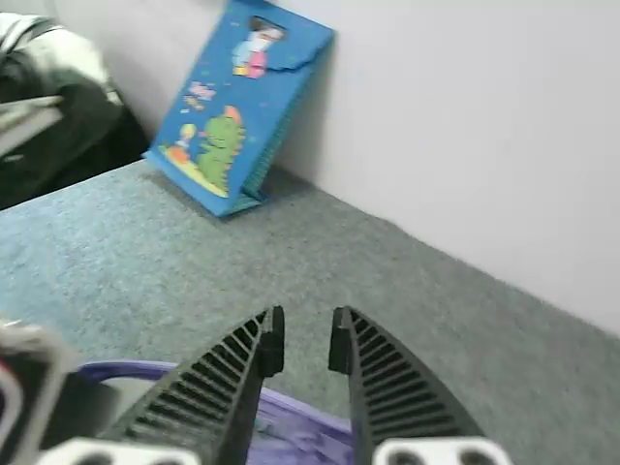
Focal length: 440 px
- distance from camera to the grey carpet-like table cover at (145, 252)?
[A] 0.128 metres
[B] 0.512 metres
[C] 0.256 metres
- [B] 0.512 metres
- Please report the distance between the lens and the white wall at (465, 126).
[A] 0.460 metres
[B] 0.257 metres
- [A] 0.460 metres
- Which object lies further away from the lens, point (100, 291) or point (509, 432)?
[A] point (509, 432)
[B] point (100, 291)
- [B] point (100, 291)
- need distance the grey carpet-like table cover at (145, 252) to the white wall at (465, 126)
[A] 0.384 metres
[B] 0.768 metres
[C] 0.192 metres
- [A] 0.384 metres
